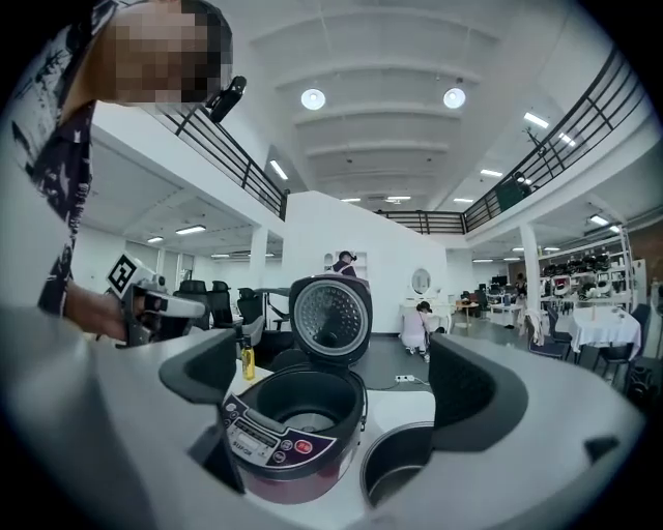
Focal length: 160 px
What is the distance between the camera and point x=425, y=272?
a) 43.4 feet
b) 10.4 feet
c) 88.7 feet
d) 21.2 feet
b
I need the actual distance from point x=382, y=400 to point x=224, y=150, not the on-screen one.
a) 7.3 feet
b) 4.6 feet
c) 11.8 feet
c
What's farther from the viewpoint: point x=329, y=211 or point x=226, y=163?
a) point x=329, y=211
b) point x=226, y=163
a
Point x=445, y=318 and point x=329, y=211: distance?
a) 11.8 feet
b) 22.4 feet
a
